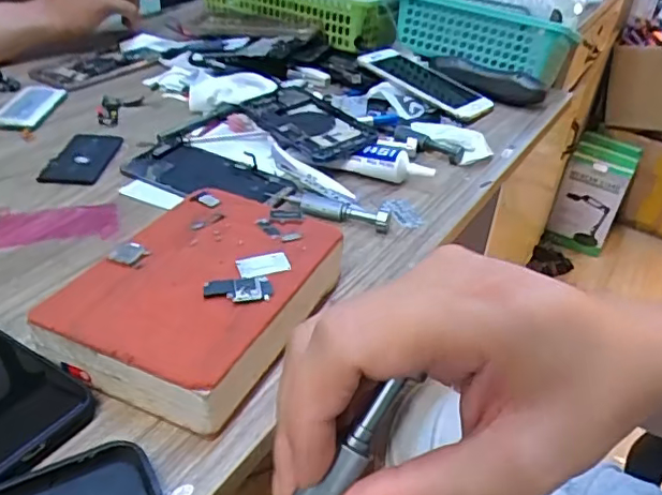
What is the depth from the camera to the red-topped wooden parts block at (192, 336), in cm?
37.3
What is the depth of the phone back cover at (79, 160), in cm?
53.5
